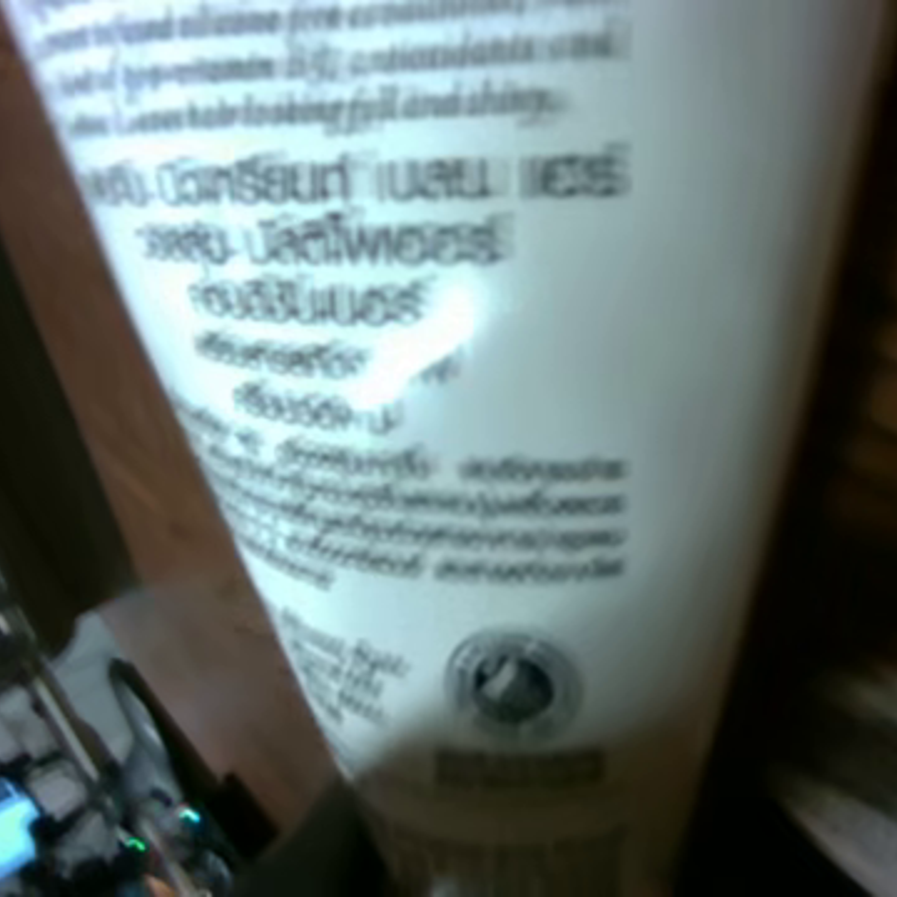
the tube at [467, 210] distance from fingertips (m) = 0.069
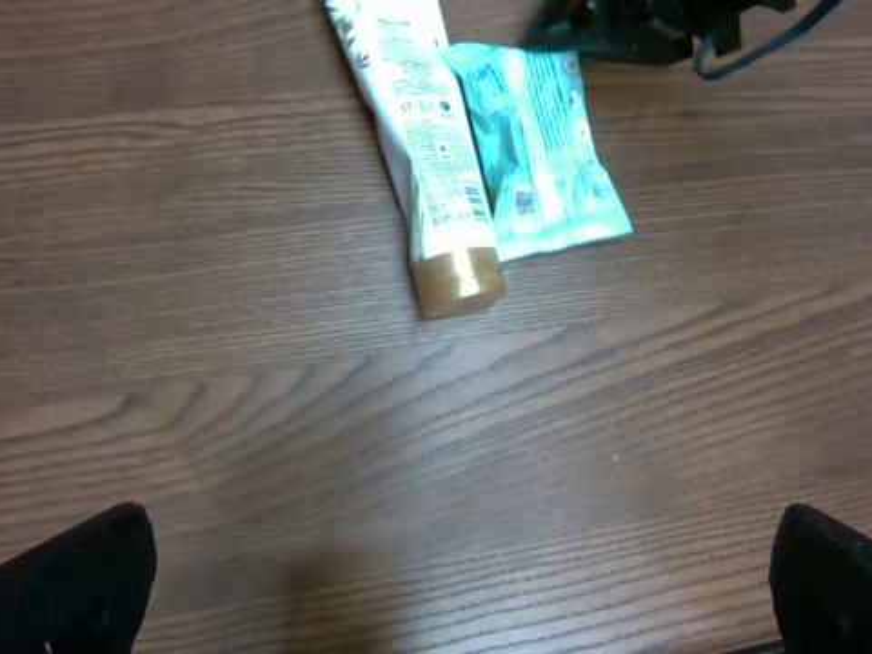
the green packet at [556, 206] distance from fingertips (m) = 0.277
